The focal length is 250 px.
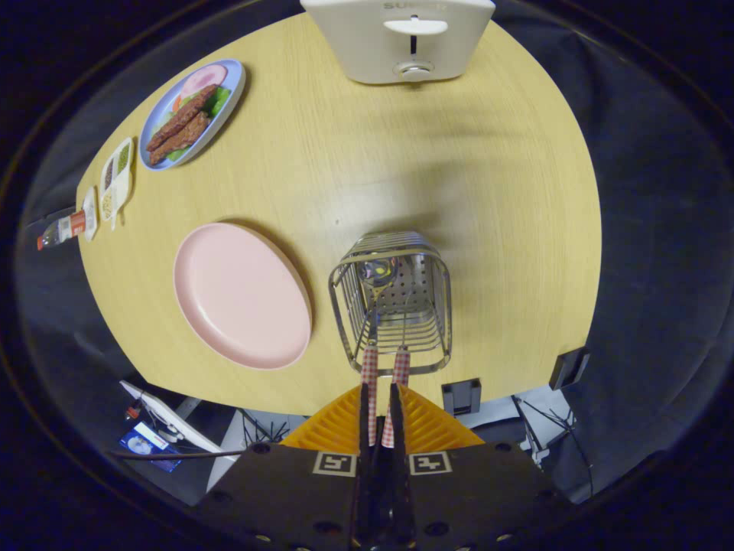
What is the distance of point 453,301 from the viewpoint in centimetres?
24.1

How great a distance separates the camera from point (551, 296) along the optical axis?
223 mm

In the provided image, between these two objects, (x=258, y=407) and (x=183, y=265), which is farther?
(x=258, y=407)

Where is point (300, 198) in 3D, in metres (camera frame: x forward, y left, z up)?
(0.227, 0.067, 0.087)

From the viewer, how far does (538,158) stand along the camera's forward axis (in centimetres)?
17.7

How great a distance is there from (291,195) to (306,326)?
159 mm

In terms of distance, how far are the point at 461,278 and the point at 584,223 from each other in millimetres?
172

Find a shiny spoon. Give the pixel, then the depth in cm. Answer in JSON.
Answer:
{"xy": [378, 271], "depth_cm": 23.5}

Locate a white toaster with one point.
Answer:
[398, 38]

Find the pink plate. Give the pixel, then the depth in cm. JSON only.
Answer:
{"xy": [241, 294], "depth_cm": 26.6}

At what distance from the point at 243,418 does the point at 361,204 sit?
6.193 feet

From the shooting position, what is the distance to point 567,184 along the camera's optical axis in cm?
18.0

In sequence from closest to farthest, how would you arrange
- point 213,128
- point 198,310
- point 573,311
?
point 213,128 < point 573,311 < point 198,310

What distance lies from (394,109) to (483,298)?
0.784 ft

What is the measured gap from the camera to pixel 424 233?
0.728 ft

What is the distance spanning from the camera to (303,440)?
0.077 metres

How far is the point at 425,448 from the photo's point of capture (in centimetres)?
7.1

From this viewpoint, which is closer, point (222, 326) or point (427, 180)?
point (427, 180)

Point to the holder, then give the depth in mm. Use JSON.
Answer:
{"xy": [391, 302], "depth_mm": 247}

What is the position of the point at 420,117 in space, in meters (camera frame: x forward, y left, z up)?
(0.184, -0.046, 0.174)

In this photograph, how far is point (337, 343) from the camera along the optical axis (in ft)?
0.923
